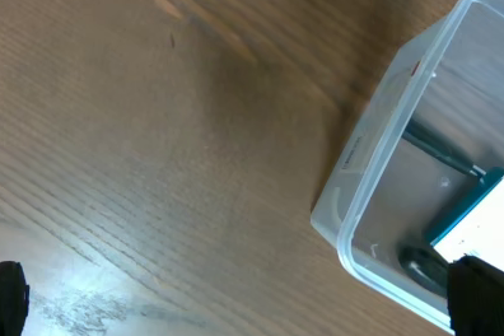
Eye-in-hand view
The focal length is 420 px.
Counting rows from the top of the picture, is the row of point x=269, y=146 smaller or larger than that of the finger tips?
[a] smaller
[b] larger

[a] smaller

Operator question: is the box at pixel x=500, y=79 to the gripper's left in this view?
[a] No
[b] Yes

[a] No

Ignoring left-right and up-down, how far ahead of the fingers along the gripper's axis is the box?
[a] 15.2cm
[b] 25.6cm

[b] 25.6cm

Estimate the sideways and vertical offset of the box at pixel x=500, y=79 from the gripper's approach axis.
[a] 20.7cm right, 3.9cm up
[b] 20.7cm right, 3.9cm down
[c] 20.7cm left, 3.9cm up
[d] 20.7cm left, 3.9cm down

[b] 20.7cm right, 3.9cm down

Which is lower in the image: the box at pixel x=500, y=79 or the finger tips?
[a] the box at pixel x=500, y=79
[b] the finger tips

[b] the finger tips

